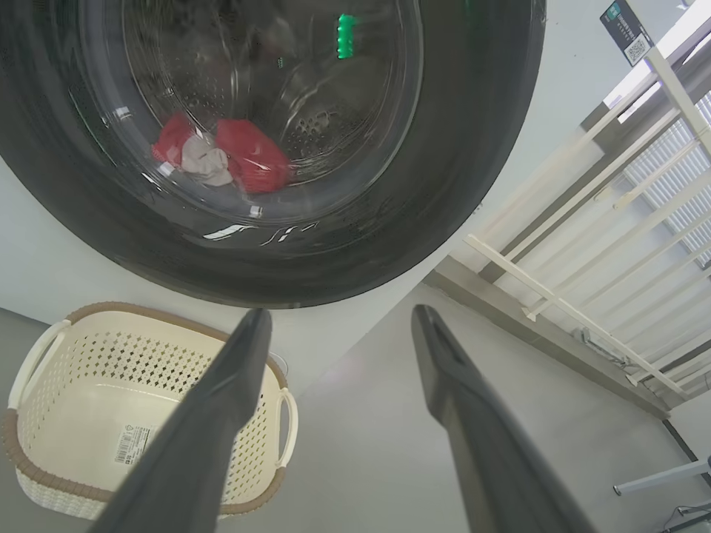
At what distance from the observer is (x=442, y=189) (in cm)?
35.9

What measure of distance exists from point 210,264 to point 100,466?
0.956 ft

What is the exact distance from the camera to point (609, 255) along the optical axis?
4.707ft

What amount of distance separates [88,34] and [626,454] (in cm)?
160.4

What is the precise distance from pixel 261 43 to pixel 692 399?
6.274 ft

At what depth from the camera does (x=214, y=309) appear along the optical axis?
48.2 cm

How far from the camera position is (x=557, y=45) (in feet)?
1.063

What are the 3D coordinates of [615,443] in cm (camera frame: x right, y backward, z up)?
(83.5, -116.9, -56.9)

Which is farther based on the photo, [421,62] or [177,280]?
[177,280]

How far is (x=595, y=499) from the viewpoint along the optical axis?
3.007 feet

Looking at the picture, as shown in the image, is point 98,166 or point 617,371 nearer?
point 98,166

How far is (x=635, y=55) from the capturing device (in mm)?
336

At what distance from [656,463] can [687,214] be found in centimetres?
89.5

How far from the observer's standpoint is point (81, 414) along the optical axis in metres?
0.443

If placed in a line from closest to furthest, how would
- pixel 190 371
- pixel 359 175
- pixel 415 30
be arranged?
pixel 415 30
pixel 359 175
pixel 190 371

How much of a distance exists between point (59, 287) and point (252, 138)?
0.312m

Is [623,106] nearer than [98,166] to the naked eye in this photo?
No

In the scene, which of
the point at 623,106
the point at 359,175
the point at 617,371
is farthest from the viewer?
the point at 617,371

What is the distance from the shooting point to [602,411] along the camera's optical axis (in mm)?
1279

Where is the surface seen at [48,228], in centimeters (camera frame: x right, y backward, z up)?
(-34.6, -38.2, 4.3)

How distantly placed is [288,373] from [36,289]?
364mm

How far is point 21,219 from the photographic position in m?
0.372

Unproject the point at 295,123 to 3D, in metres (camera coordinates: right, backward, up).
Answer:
(-0.071, -0.417, 0.169)
